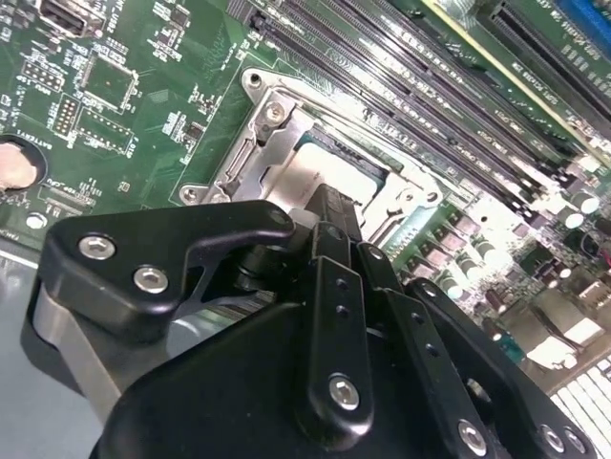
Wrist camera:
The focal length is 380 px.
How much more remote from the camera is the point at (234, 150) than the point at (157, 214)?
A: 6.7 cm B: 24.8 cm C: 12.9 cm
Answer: A
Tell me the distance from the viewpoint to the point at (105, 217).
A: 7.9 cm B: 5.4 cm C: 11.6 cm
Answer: A
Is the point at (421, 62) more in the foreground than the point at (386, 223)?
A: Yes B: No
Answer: A
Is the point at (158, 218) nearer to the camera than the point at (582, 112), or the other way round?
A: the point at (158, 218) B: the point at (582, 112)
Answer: A
